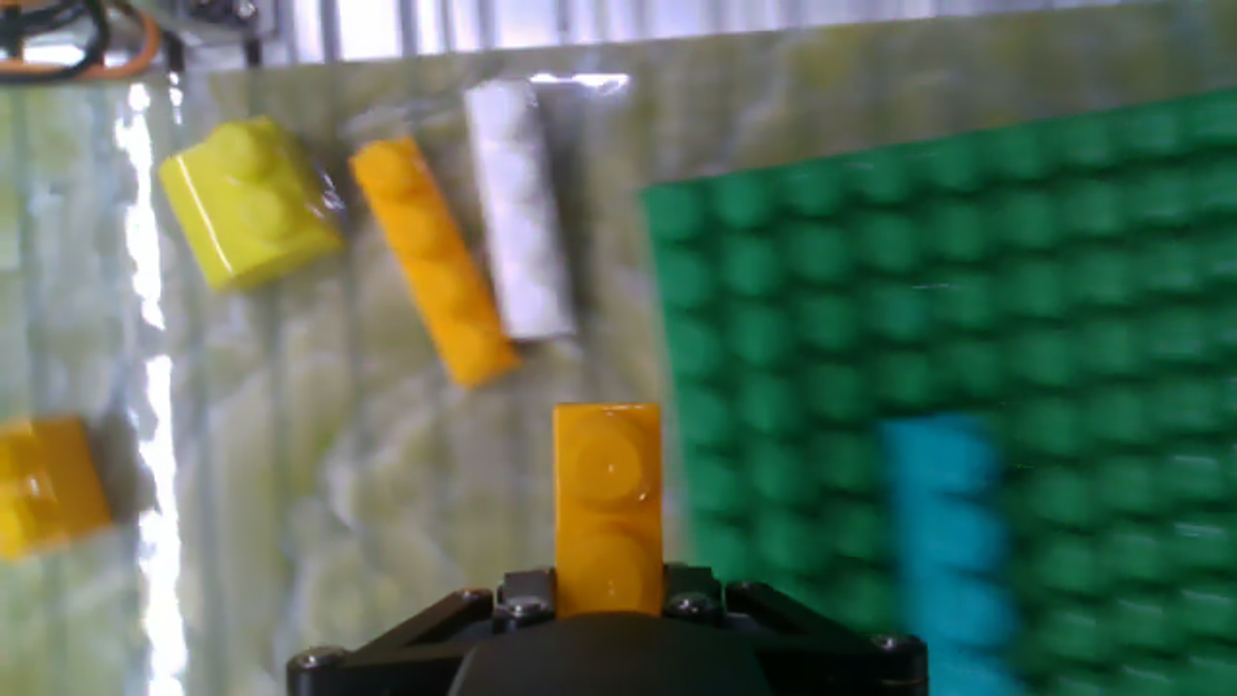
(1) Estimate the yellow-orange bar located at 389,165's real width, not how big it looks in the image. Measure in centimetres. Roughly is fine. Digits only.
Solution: 3
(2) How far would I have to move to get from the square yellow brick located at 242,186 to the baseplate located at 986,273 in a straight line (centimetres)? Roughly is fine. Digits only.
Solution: 34
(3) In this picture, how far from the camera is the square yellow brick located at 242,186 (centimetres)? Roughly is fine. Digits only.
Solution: 40
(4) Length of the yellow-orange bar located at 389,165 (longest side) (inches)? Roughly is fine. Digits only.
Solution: 5
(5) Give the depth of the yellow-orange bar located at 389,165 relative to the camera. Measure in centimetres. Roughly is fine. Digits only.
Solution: 41
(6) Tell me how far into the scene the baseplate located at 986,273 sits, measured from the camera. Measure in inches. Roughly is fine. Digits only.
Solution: 16
